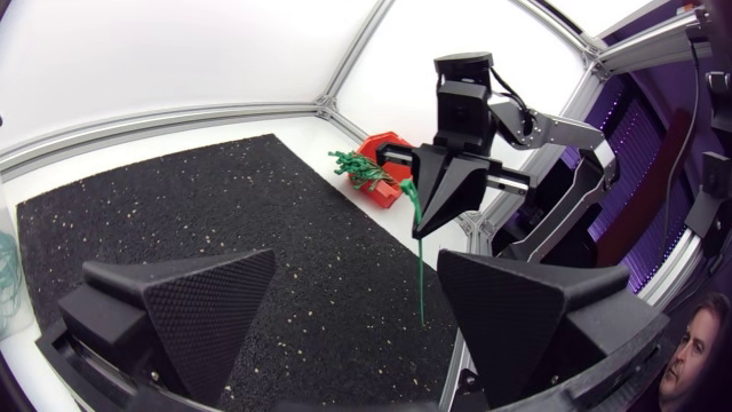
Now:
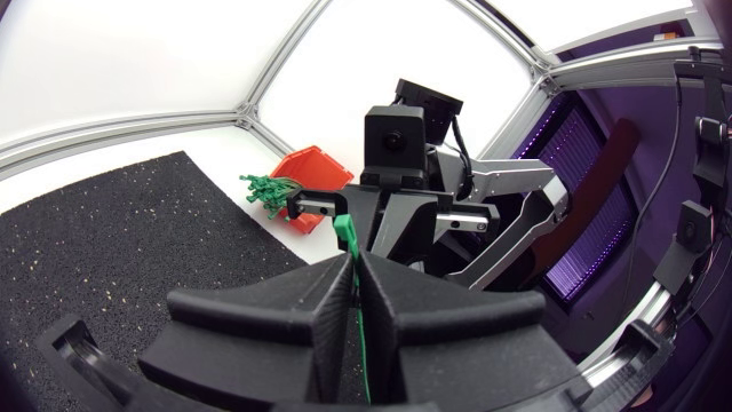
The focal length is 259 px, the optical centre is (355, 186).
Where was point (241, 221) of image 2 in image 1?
[329, 192]
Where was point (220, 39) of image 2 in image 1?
[299, 37]
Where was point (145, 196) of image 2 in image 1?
[242, 166]
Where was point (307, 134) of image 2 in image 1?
[383, 122]
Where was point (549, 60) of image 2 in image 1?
[597, 45]
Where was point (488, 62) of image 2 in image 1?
[544, 50]
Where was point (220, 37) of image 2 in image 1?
[299, 35]
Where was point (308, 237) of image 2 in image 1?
[387, 211]
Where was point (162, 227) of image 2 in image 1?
[259, 190]
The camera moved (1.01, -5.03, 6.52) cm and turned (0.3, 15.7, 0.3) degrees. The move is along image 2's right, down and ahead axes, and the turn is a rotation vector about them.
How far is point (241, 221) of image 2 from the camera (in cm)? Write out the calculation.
In image 1: (329, 192)
Lens distortion: too large to triangulate
Estimated depth ≈ 45.2 cm
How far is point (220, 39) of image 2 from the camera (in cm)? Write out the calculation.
In image 1: (299, 37)
Lens distortion: too large to triangulate
Estimated depth ≈ 49.6 cm
